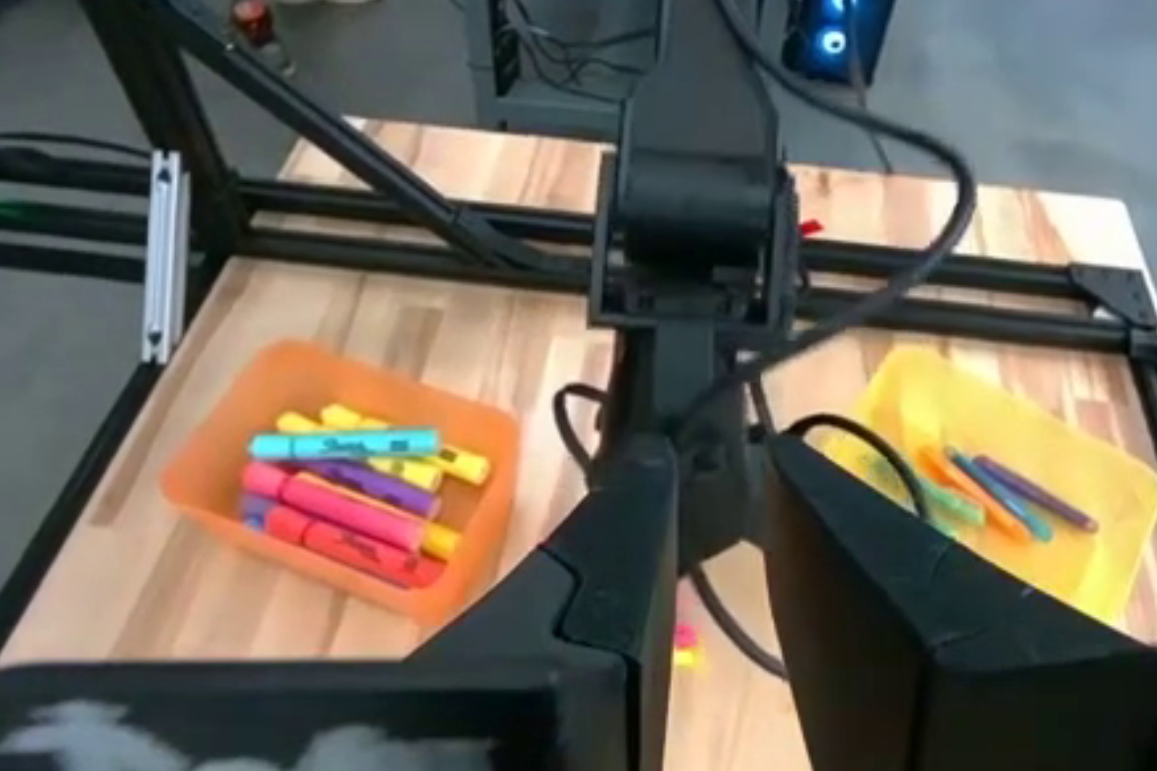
is the purple marker @ [347, 473] left or right of the orange marker @ [933, 460] in this picture?
=> left
Would the robot find the orange bin @ [299, 378] too wide for its fingers, which open to 0.3 m? Return a boolean.
=> False
which way should the yellow bin @ [933, 405] move sideways to be horizontally centered in the image? one word please.
=> left
Assuming the camera doesn't move, which way should the orange bin @ [299, 378] be pushed sideways so it sits in the horizontal centre of the image?
=> right
For the orange bin @ [299, 378] to reach the location of the yellow marker @ [463, 463], what distances along the camera's left/right, up/down and forward/back are needed? [m] A rough figure will do. Count right and down and forward as positive.
=> (+0.12, +0.05, -0.02)
